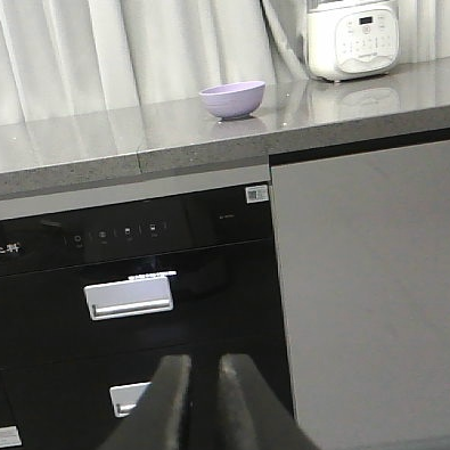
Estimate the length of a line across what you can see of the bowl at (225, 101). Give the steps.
Physical size ≈ 11.3 cm
Endpoints: (204, 105), (262, 96)
Size in the image = sqrt((262 - 204)^2 + (105 - 96)^2) = 59 px
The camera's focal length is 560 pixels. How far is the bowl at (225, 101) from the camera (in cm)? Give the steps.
Distance = focal length * physical size / size in the image = 560 * 11.3 / 59 = 107.3 cm
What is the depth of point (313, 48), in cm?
139.5
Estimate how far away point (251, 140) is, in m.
0.965
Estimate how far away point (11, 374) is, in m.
1.163
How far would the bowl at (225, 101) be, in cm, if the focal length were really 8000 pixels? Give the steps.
Distance = focal length * physical size / size in the image = 8000 * 11.3 / 59 = 1532.2 cm
